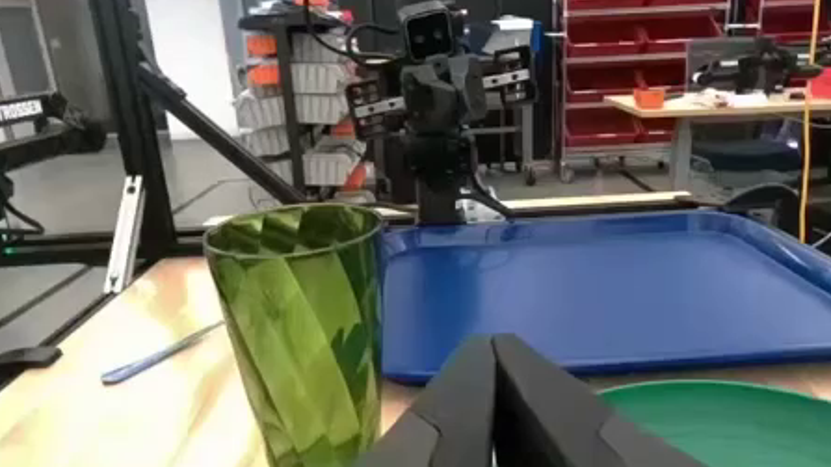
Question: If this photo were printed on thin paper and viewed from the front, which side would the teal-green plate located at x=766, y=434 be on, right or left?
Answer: Right

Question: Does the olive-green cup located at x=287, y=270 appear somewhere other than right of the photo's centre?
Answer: Yes

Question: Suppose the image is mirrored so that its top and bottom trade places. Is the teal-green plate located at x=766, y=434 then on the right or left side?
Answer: Right

